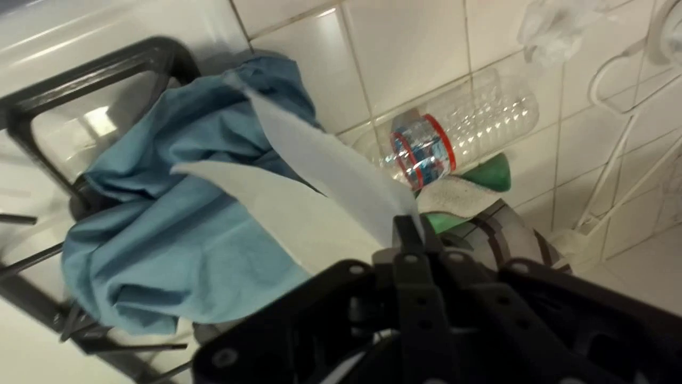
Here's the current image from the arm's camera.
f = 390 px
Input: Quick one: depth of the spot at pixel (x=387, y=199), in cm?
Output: The camera is separated from the spot at pixel (x=387, y=199) by 18.0 cm.
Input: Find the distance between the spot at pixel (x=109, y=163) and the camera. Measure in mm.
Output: The depth of the spot at pixel (x=109, y=163) is 307 mm.
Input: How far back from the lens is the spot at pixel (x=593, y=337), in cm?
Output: The estimated depth of the spot at pixel (x=593, y=337) from the camera is 10.2 cm.
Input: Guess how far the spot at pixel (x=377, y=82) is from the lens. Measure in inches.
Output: The spot at pixel (x=377, y=82) sits 14.6 in from the camera.
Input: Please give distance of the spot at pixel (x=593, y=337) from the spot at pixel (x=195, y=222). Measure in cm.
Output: Going straight from the spot at pixel (x=593, y=337) to the spot at pixel (x=195, y=222) covers 26.8 cm.
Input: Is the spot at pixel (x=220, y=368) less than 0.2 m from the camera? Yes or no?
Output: Yes
